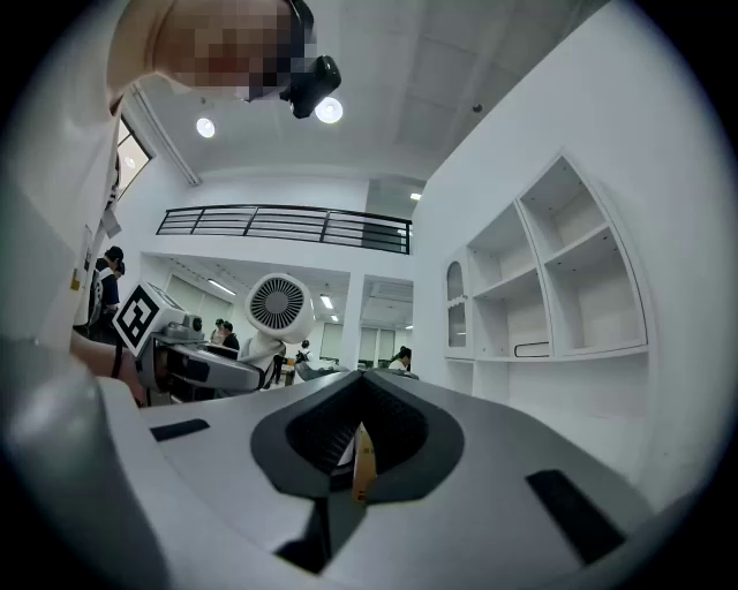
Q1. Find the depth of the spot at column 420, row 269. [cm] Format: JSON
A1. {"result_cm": 250.5}

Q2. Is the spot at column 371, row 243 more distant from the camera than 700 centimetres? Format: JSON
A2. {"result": false}

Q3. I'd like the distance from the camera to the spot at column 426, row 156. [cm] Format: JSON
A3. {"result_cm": 331.1}

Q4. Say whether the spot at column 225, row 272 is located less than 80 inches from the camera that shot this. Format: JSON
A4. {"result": false}

